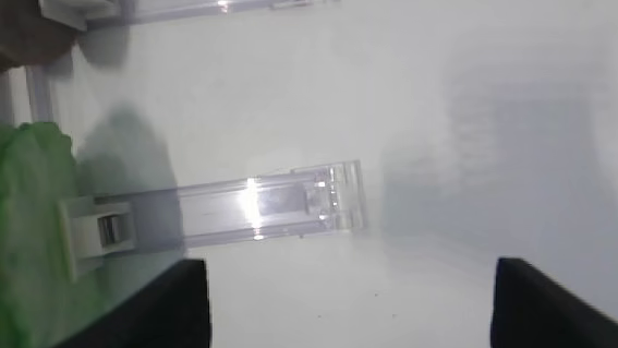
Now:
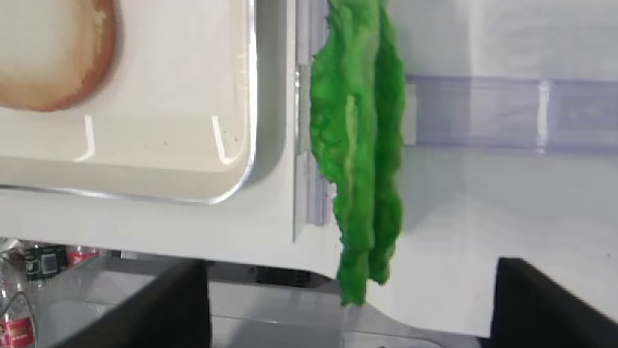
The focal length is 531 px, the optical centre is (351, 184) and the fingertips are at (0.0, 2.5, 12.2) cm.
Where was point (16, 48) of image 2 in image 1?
out of view
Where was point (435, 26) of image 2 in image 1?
[140, 152]
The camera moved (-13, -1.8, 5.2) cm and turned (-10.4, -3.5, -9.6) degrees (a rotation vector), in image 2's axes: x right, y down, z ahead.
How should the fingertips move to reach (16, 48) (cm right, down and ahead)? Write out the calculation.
Match in image 1: out of view, so can't triangulate
Depth ≈ 25.6 cm
Right of the camera ≈ -16.0 cm
Down from the camera ≈ -6.5 cm
From the fingertips = (right, down, depth) − fingertips = (-16.0, -6.5, 25.6) − (0.0, 2.5, 12.2) = (-16.0, -9.0, 13.4) cm
If I closed now, would that point be between the fingertips? no
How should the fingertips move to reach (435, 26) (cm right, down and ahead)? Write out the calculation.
Match in image 1: (140, 152)
Lens distortion: small
Without the rotation = (140, 152) rotated by (10.4, 3.5, 9.6) degrees = (187, 22)
Parallax in x = 187 − 435 = -248 px
Pixels from centre = 187 − 351 = -164 px
Depth = (focal length × move right − pixels from centre × move ahead) ÷ parallax = (531 × (-13) − (-164) × 5.2) ÷ (-248) = (-6903 − (-852.8)) ÷ (-248) = -6050.2 ÷ (-248) = 24.4 cm
Right of the camera = (x − centre x) × depth ÷ focal length = (435 − 351) × 24.4 ÷ 531 = 3.9 cm
Down from the camera = (y − centre y) × depth ÷ focal length = (26 − 184) × 24.4 ÷ 531 = -7.3 cm
From the fingertips = (right, down, depth) − fingertips = (3.9, -7.3, 24.4) − (0.0, 2.5, 12.2) = (3.9, -9.8, 12.2) cm
If I closed now, would that point be between the fingertips? no
